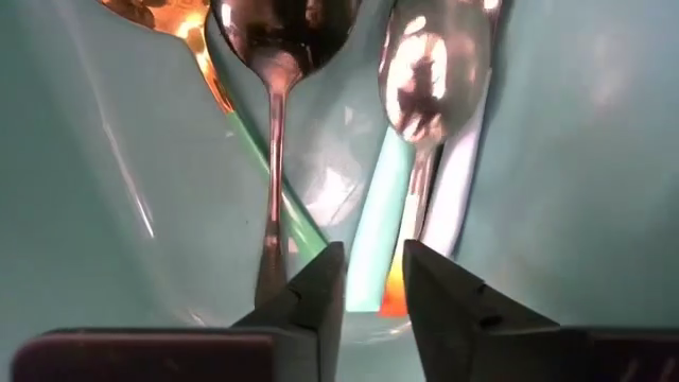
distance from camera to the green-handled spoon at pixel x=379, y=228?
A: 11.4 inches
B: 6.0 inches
B: 6.0 inches
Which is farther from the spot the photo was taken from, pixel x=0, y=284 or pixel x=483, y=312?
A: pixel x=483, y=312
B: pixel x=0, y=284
B: pixel x=0, y=284
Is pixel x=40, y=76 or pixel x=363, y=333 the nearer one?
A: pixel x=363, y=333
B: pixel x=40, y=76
B: pixel x=40, y=76
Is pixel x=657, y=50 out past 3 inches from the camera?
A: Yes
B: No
A: Yes
